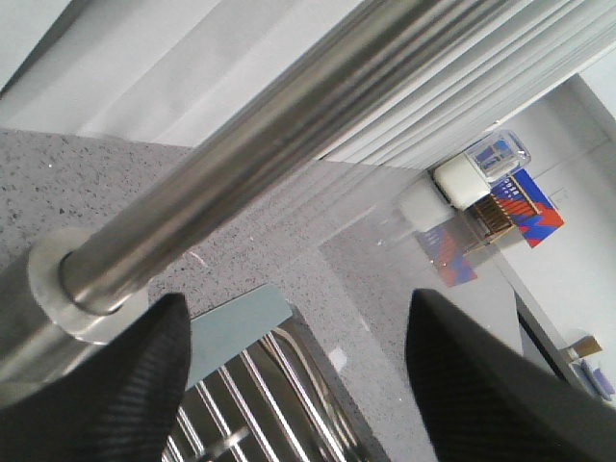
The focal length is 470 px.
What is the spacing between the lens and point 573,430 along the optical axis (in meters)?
0.062

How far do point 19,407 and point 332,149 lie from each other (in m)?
0.737

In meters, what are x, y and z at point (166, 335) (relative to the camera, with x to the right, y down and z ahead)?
(-0.027, 0.026, 0.097)

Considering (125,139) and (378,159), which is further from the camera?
(378,159)

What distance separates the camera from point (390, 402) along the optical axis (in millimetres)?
508

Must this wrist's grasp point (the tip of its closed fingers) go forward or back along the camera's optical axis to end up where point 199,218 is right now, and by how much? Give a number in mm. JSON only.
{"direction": "forward", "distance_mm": 22}

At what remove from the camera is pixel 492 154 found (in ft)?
5.968

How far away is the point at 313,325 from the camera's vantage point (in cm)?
47.5

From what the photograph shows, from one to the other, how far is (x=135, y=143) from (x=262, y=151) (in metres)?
0.304

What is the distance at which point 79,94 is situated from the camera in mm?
306

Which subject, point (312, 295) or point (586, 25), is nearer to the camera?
point (312, 295)

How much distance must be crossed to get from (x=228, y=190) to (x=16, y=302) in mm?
78

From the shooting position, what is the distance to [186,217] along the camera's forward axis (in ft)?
0.469

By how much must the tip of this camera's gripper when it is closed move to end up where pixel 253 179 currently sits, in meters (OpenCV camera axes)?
(-0.013, -0.038, 0.015)

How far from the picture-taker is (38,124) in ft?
1.021

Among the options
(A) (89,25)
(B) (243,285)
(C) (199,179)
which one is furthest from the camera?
(B) (243,285)

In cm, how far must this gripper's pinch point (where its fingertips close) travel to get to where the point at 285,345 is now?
31.5

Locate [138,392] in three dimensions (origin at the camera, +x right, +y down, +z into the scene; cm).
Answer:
(-2.8, 3.2, 8.3)

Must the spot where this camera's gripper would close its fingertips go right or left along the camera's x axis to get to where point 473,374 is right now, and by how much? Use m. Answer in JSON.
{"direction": "right", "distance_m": 0.030}

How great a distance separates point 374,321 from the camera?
59.9cm

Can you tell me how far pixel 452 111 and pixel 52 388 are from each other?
1.044 metres

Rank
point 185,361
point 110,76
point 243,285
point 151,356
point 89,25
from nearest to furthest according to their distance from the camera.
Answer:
point 151,356 < point 185,361 < point 89,25 < point 110,76 < point 243,285

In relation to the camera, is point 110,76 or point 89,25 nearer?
point 89,25

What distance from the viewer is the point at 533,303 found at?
218.1 centimetres

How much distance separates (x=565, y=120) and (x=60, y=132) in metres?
2.302

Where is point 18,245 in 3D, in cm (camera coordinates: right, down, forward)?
(-15.0, 2.1, 25.8)

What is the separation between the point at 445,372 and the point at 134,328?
2.48 inches
